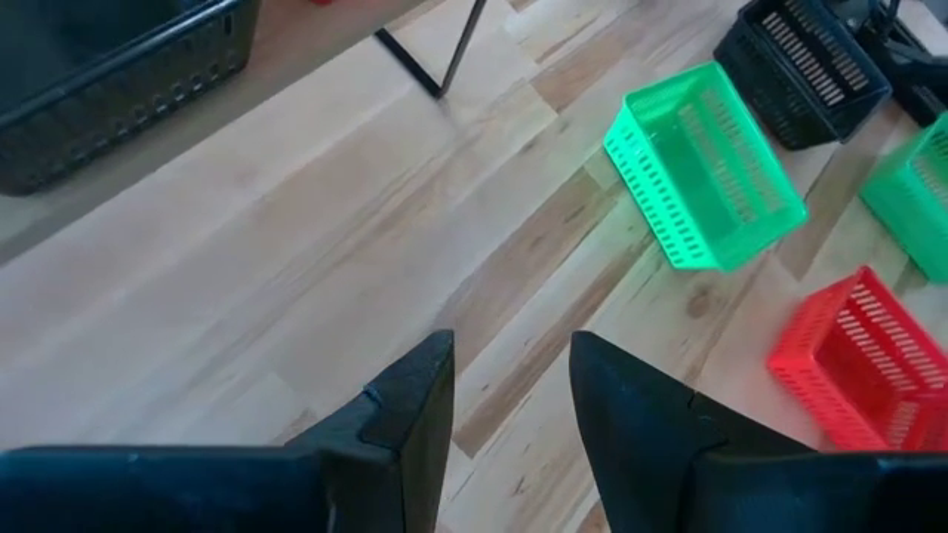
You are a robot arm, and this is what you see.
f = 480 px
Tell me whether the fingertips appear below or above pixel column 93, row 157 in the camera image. below
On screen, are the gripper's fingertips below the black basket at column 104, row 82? yes
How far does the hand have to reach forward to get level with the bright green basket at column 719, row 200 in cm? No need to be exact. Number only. 34
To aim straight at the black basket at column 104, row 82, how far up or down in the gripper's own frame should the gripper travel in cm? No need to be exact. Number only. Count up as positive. +6
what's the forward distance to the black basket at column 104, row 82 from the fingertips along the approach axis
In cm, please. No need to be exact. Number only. 4
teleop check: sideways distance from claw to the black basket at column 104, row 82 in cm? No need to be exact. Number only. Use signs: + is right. -11
